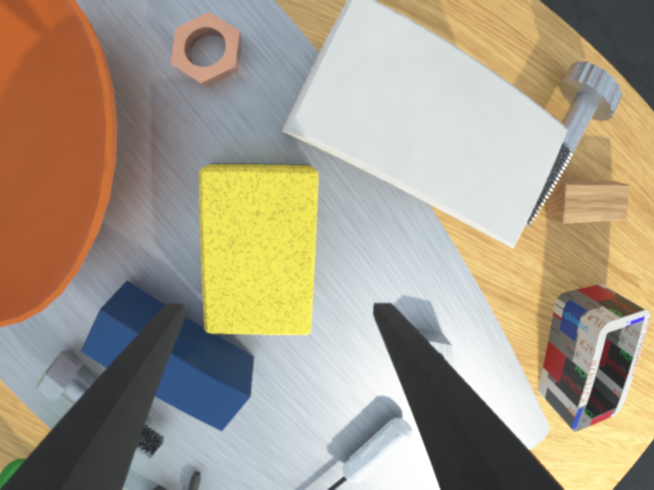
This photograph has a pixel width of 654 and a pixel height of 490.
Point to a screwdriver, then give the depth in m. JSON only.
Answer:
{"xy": [376, 451], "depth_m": 0.249}

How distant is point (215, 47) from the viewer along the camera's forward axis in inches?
7.26

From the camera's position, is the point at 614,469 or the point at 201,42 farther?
the point at 614,469

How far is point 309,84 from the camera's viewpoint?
125mm

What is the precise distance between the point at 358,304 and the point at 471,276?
7.4 cm

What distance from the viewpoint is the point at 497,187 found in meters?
0.143

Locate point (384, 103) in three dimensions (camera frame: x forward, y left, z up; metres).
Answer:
(0.130, -0.020, 0.048)

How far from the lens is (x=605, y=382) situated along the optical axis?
0.249 metres

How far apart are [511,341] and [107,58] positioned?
0.313 metres

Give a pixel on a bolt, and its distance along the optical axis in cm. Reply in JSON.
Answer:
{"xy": [76, 386], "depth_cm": 20.5}

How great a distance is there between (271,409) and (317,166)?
0.159 meters

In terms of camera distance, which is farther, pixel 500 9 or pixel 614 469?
pixel 614 469

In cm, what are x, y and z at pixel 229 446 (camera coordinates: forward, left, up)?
(25.4, 6.7, -14.5)

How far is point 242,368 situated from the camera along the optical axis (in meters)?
0.215

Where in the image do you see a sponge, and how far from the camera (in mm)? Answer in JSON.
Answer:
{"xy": [258, 247], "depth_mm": 187}

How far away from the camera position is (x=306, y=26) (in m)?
0.188

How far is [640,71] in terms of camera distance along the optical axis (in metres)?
0.854

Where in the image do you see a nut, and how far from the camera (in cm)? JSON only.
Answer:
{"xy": [197, 33], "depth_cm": 17.2}

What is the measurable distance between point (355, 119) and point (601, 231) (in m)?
0.226

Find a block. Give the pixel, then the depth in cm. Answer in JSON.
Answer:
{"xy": [427, 119], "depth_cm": 13.3}

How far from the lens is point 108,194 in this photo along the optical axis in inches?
5.97
